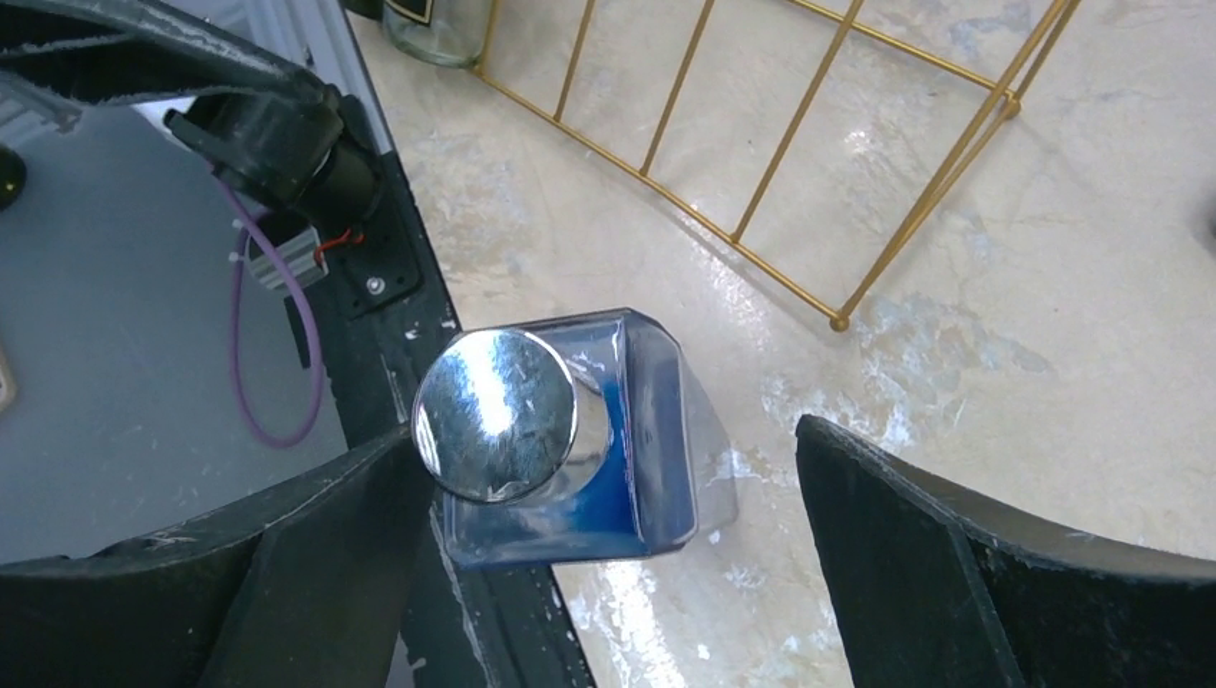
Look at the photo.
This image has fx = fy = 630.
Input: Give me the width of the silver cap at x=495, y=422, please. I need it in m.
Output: approximately 0.031 metres
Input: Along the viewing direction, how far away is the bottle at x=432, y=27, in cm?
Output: approximately 47.0 centimetres
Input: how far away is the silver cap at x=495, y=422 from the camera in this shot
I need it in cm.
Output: approximately 11.3 centimetres
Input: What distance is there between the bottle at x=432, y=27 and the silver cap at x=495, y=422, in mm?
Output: approximately 458 millimetres
